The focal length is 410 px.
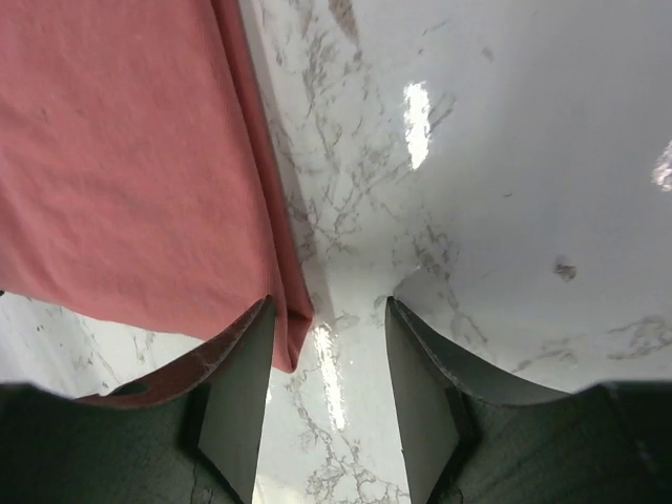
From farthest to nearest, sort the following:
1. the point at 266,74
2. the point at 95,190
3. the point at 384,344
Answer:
the point at 95,190
the point at 384,344
the point at 266,74

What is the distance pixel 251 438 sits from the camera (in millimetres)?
107

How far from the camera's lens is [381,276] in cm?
14.8

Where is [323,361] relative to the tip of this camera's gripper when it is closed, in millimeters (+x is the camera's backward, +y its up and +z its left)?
(-38, -29, 3)

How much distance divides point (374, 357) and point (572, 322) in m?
0.076

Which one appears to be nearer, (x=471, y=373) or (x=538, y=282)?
(x=471, y=373)

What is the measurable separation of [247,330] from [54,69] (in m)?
0.142

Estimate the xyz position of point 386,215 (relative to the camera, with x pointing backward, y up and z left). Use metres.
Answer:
(-0.136, 0.012, -0.017)

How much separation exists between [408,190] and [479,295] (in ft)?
0.133

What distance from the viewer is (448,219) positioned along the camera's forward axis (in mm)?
125

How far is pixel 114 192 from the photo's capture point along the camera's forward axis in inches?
7.12

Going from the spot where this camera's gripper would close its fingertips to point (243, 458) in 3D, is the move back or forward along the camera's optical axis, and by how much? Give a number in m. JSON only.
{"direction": "back", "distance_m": 0.052}

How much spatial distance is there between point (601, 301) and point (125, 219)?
0.185 metres

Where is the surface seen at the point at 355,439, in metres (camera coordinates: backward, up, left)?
(-0.201, -0.092, -0.011)

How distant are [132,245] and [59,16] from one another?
93 mm

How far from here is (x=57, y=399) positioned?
0.039 metres

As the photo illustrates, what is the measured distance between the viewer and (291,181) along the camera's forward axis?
150 mm

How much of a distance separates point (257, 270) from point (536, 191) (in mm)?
99

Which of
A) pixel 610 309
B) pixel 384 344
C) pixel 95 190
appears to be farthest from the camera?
pixel 95 190

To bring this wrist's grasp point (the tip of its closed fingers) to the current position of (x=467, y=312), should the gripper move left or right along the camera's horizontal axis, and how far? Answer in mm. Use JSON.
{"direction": "right", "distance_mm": 46}

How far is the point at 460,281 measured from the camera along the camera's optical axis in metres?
0.133

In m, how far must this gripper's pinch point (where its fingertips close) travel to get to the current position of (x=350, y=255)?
0.021

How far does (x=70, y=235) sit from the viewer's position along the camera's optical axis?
0.207 metres

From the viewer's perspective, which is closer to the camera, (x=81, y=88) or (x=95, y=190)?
(x=81, y=88)

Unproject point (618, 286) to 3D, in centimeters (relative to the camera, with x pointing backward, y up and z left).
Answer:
(-10.8, -0.9, -7.6)

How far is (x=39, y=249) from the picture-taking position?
0.226 metres

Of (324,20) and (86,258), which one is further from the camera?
(86,258)
